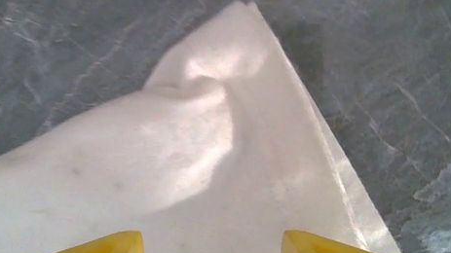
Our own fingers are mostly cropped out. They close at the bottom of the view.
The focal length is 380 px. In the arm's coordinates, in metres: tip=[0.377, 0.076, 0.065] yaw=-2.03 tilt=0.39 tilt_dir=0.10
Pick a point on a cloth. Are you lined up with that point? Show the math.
Cloth: at (221, 157)
Going straight down, the gripper lands at: (241, 184)
Offset right in the picture ≈ -0.007 m
Offset up in the picture ≈ 0.010 m
Picture right, in the arm's axes = (cos(yaw), sin(yaw)) = (cos(-2.03), sin(-2.03)) = (-0.443, -0.896)
Picture up, in the arm's axes = (-sin(yaw), cos(yaw)) = (0.896, -0.443)
Move = offset right × picture right + offset up × picture up = -0.007 × (-0.443, -0.896) + 0.010 × (0.896, -0.443) = (0.012, 0.002) m
New position = tip + move = (0.377, 0.076) + (0.012, 0.002) = (0.389, 0.078) m
Distance to move = √(0.012² + 0.002²) = 0.012 m
Lined up (within 0.02 m)? 0.012 < 0.02, so yes
